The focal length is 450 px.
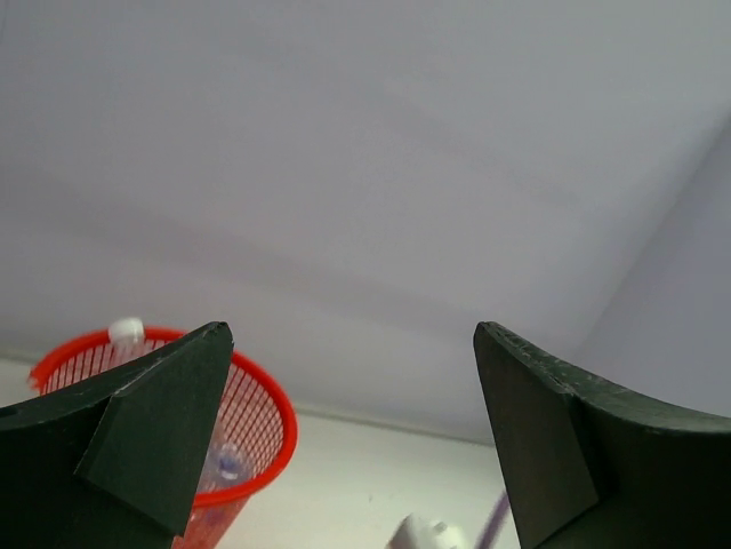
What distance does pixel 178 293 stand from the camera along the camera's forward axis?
73.9cm

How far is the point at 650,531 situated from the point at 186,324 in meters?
0.786

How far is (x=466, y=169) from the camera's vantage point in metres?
0.796

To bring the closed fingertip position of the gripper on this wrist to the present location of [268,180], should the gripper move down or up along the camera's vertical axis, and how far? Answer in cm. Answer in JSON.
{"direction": "up", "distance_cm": 17.6}

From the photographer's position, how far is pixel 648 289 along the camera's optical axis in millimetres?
959

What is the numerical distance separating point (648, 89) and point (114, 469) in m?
1.022

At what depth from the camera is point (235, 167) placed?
684 mm

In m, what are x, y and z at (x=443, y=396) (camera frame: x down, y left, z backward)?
(0.259, -0.169, -1.006)

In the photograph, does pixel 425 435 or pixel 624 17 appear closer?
pixel 624 17

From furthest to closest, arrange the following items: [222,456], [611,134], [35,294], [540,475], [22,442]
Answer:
1. [611,134]
2. [35,294]
3. [222,456]
4. [540,475]
5. [22,442]

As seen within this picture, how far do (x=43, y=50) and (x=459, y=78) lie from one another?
0.583 m

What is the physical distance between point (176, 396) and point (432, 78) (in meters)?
0.714

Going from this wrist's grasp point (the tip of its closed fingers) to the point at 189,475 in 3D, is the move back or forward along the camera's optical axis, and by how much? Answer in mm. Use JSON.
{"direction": "back", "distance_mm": 36}

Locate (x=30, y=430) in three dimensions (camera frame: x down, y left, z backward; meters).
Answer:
(0.021, 0.047, -0.061)

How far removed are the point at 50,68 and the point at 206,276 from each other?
0.345 m

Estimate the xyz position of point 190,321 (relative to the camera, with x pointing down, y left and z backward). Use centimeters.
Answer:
(7.0, 30.7, -76.5)

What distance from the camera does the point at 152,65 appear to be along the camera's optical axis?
59.8 centimetres

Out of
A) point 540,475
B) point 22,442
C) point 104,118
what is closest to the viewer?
point 22,442

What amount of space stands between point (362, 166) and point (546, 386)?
683 mm

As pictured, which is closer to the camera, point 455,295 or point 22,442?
point 22,442

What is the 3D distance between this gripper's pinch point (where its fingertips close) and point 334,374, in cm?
76.7

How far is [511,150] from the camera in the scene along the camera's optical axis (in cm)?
80.4

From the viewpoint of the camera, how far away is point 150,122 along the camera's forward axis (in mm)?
626

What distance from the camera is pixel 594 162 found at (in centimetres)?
86.7

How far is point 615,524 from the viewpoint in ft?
0.230

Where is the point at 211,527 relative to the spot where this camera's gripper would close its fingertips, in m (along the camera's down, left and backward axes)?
(0.209, 0.138, -0.255)

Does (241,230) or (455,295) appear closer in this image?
(241,230)
